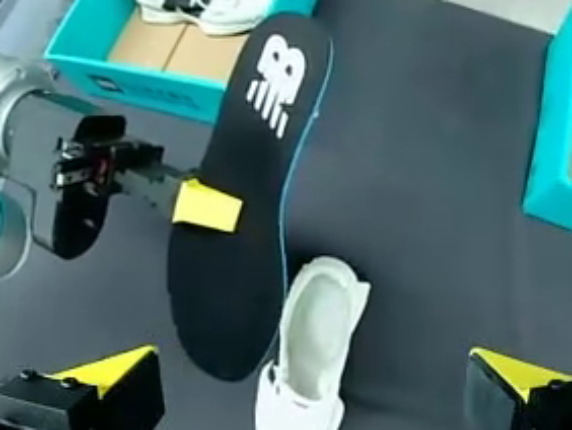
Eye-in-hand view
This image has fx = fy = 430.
What's the depth to the white shoe seen at <307, 368>? A rough figure will do. Answer in a sentence.

The estimated depth of the white shoe seen at <307, 368> from the camera is 0.45 meters.

What's the range from the camera to the spot at <327, 335>? A rough figure will do. Answer in a sentence.

The spot at <327, 335> is at a depth of 0.48 meters.

quick check: the spot at <372, 74> or the spot at <426, 428> closer to cam? Answer in a sentence.

When the spot at <372, 74> and the spot at <426, 428> are compared by distance to the camera, the closer is the spot at <426, 428>.

